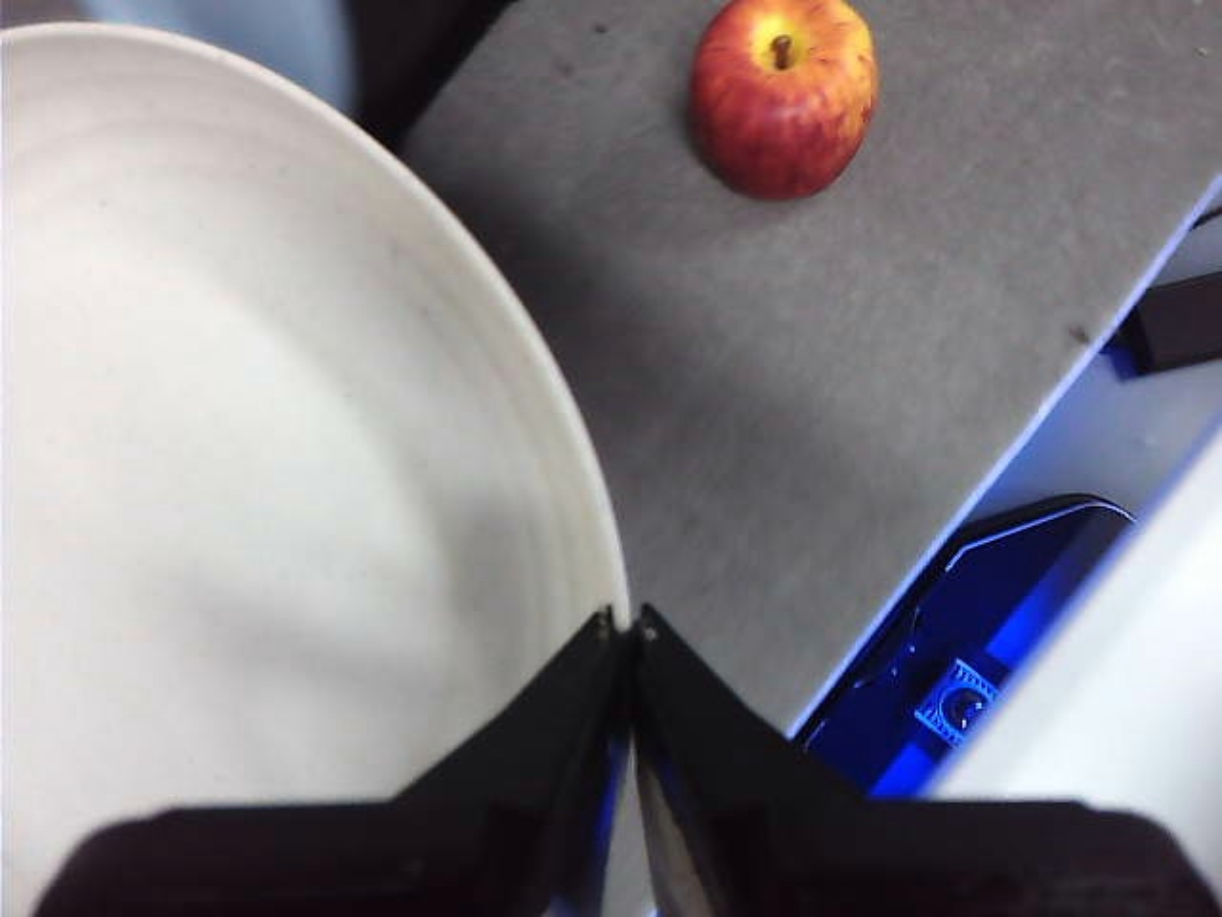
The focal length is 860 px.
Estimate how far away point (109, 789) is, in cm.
17.4
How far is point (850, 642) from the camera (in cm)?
32.7
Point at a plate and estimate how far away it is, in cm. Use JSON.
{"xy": [308, 507], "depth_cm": 16.9}
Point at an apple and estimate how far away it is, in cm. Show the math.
Pixel: (783, 75)
Edges: (692, 99), (875, 99)
Size in the image = 875 - 692 = 183 px
Real size ≈ 6.7 cm
Depth = focal length · real size / size in the image = 860 · 6.7 / 183 = 31.5 cm
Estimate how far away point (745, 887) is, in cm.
6.2
